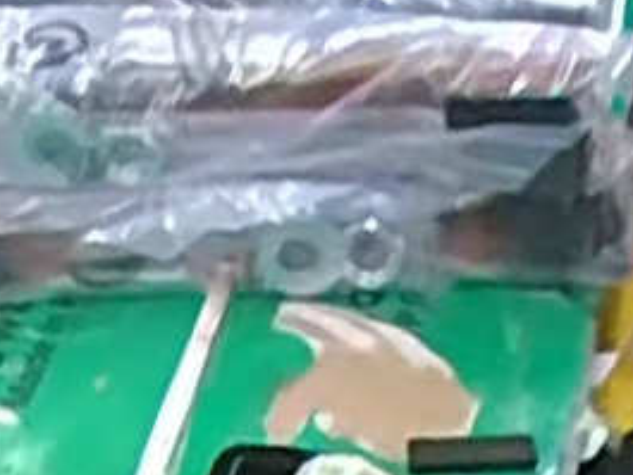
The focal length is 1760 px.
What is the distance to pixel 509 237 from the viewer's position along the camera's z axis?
0.71 meters

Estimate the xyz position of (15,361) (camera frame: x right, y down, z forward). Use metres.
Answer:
(-0.122, 0.050, 0.710)

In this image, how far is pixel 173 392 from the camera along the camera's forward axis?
691 mm

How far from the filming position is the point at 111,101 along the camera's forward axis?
0.70 meters

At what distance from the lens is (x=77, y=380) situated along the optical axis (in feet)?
2.30

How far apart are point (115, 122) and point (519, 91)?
160 mm

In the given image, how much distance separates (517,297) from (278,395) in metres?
0.10

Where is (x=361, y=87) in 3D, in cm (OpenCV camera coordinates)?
(1.7, -5.8, 68.7)

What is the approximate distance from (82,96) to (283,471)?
21.0 cm

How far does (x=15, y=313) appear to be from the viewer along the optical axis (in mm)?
726

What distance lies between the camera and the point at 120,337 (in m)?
0.72

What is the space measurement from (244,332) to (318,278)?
38 mm

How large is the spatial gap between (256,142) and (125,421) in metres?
0.12

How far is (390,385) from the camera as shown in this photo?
2.272 feet

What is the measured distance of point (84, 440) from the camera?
2.215 ft

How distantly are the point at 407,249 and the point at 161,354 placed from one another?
109mm

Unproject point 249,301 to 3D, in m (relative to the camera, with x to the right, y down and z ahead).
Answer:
(-0.028, 0.027, 0.729)

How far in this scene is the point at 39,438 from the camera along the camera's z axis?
2.218 feet
